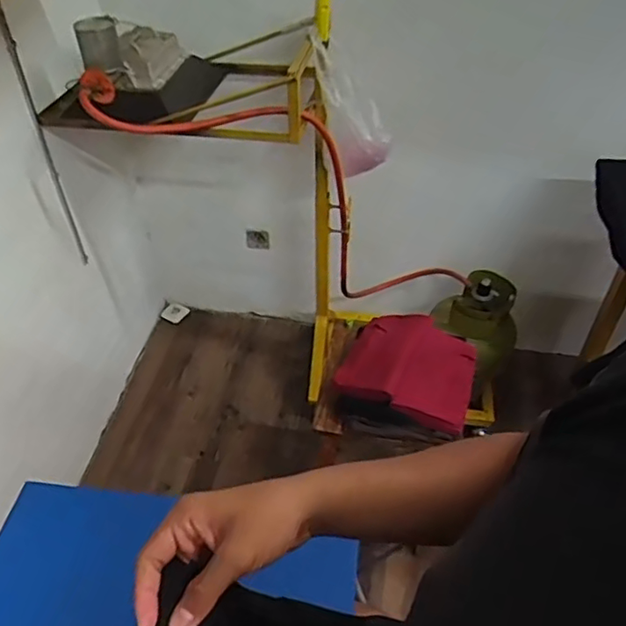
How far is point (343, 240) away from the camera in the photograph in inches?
67.10

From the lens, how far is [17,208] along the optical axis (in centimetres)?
137.6

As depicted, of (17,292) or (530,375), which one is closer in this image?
(17,292)

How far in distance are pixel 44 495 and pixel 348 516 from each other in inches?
21.69

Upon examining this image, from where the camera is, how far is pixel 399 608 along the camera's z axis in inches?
36.09

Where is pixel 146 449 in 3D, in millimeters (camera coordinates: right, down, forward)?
(-491, 403, 1797)

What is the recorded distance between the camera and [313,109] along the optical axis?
4.434ft

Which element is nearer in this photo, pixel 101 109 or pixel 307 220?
pixel 101 109

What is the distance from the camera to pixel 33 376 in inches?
59.10

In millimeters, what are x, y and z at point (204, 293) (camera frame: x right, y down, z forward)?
(-392, -70, 2195)

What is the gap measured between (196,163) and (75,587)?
122.5cm

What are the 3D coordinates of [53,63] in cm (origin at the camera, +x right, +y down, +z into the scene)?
(-57.4, -55.2, 135.1)

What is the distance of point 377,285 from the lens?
6.417ft

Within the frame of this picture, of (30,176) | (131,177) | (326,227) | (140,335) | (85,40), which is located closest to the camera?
(85,40)

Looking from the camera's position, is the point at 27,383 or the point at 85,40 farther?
the point at 27,383

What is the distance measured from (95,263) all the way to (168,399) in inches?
19.52

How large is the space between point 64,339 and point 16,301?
21.4 centimetres

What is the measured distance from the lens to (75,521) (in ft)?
2.773

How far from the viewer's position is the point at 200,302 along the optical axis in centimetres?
222.5

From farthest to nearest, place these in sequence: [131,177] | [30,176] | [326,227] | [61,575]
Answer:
[131,177] > [326,227] > [30,176] > [61,575]

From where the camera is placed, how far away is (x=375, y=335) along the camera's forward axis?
1346 mm

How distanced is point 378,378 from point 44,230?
87.3cm

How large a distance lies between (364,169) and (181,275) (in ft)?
3.019
